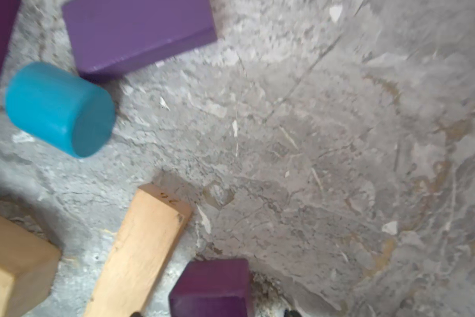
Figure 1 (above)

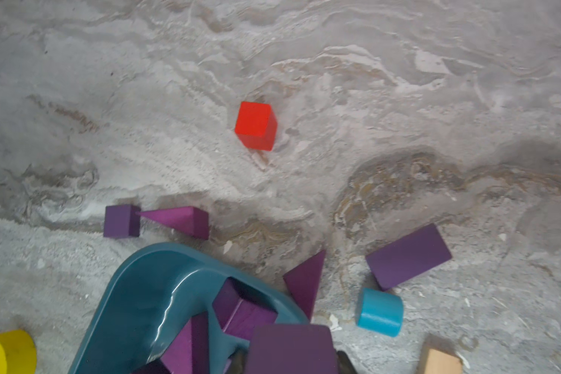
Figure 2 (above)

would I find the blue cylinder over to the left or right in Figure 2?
right

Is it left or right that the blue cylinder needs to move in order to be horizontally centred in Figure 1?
right

